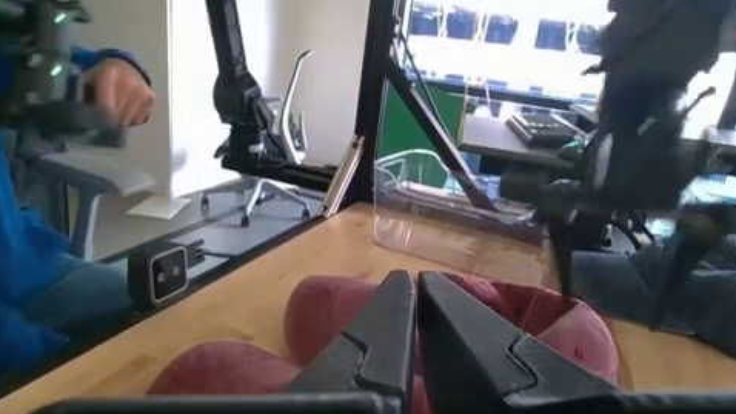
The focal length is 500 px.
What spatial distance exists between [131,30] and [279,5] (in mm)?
965

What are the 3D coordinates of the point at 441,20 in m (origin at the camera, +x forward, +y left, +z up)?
(3.193, -0.469, 1.194)

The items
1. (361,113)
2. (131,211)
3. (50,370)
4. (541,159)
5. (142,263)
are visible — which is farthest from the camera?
(131,211)

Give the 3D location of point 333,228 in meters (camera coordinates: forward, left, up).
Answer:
(0.698, 0.048, -0.030)

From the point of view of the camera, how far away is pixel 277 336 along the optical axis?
43.0 centimetres

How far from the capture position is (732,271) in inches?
19.81

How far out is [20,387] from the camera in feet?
1.105

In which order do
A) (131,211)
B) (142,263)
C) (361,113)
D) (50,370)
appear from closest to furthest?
1. (50,370)
2. (142,263)
3. (361,113)
4. (131,211)

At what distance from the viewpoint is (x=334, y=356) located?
0.222 feet

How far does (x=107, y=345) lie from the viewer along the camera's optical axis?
0.389 m

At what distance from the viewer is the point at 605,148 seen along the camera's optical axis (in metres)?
0.312

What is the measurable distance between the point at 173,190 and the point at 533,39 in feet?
7.760

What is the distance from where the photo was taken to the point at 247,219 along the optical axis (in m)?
3.099

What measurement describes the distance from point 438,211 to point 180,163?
8.977 ft

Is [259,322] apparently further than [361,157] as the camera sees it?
No

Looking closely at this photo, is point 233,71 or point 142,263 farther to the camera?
point 233,71

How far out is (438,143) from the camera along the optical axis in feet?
2.609

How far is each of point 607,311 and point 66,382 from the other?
50.2 cm

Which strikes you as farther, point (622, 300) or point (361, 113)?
point (361, 113)

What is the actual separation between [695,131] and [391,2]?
53.8cm

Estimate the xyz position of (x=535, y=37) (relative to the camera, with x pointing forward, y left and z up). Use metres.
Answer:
(2.972, -1.000, 1.013)

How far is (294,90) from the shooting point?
3360 mm

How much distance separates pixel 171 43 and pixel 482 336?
119.02 inches
